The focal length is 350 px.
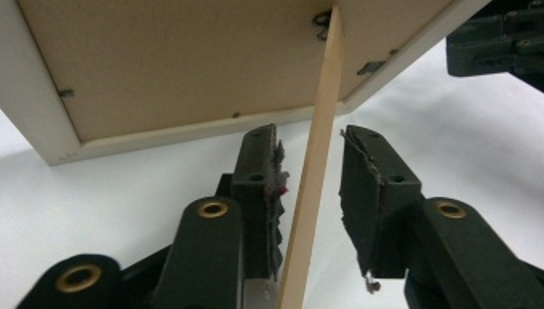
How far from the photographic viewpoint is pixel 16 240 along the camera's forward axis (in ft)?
0.655

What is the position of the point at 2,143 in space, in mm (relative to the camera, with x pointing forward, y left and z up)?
(239, 184, 8)

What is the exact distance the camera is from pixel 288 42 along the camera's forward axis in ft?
0.609

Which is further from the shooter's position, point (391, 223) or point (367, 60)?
point (367, 60)

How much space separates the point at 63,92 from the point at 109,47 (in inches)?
1.56

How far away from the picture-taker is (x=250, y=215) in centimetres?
7.9

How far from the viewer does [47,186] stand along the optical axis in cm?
22.4

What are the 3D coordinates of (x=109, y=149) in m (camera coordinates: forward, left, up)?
(0.240, 0.111, 0.003)

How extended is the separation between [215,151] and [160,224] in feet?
0.236

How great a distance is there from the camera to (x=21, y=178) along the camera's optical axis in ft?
0.736

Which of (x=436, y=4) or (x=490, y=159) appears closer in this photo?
(x=436, y=4)

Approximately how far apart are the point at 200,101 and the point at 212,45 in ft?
0.199

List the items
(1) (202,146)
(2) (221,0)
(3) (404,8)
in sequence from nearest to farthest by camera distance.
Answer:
1. (2) (221,0)
2. (3) (404,8)
3. (1) (202,146)

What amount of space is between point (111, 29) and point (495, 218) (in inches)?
11.91

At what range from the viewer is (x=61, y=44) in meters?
0.136

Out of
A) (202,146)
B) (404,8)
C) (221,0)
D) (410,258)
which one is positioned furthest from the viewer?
(202,146)

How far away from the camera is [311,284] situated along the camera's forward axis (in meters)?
0.215

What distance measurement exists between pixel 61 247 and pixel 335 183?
0.613 feet

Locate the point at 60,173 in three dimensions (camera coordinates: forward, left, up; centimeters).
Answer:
(23.2, 14.0, -1.3)

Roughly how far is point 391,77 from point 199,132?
0.153 m

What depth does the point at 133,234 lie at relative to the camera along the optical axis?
0.215 meters

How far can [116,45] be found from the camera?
0.147m
